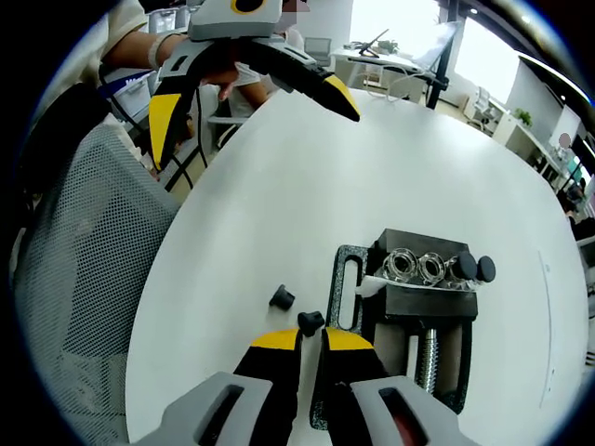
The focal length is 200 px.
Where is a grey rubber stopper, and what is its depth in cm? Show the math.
Pixel: (310, 321)
Edge pixels: (298, 325), (324, 323)
Size in pixels = sqrt((324 - 298)^2 + (325 - 323)^2) = 26 px
True size ≈ 1.8 cm
Depth = focal length * true size / size in pixels = 200 * 1.8 / 26 = 13.8 cm
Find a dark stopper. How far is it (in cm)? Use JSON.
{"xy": [280, 298], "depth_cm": 13.3}
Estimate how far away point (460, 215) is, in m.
0.193
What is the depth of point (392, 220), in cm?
18.6
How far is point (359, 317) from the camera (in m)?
0.133
